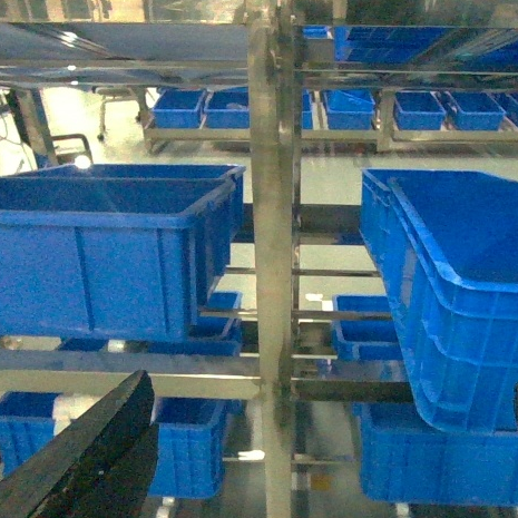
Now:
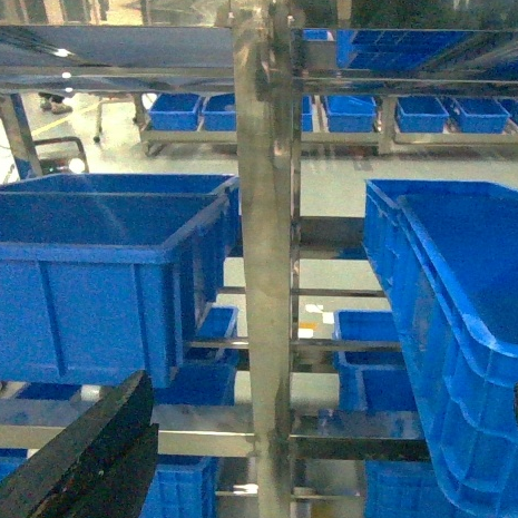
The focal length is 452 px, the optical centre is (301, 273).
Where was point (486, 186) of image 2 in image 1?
[472, 174]
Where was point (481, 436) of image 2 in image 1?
[451, 362]
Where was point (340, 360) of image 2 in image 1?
[338, 338]
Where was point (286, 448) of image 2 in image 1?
[289, 390]
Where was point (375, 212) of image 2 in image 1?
[370, 197]
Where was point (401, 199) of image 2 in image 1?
[392, 181]
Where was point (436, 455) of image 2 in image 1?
[416, 388]
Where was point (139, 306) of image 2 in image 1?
[160, 267]
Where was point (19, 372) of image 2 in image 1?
[52, 327]
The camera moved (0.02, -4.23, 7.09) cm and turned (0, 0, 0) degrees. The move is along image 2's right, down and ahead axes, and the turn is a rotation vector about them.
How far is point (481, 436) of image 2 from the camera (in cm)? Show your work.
Same point in image 1: (451, 362)
Lens distortion: small
Corrected for the turn = (451, 362) rotated by (0, 0, 0) degrees = (451, 362)
Disparity in y = 362 - 436 = -74 px
Pixels from centre = 362 - 273 = 89 px
Depth = (focal length · move down - pixels from centre · move ahead) / disparity = (452 · (-4.23) - 89 · 7.09) / (-74) = (-1911.96 - 631.01) / (-74) = -2542.97 / (-74) = 34.4 cm
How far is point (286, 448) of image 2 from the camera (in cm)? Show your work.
Same point in image 1: (289, 390)
Lens distortion: small
Corrected for the turn = (289, 390) rotated by (0, 0, 0) degrees = (289, 390)
Disparity in y = 390 - 448 = -58 px
Pixels from centre = 390 - 273 = 117 px
Depth = (focal length · move down - pixels from centre · move ahead) / disparity = (452 · (-4.23) - 117 · 7.09) / (-58) = (-1911.96 - 829.53) / (-58) = -2741.49 / (-58) = 47.3 cm
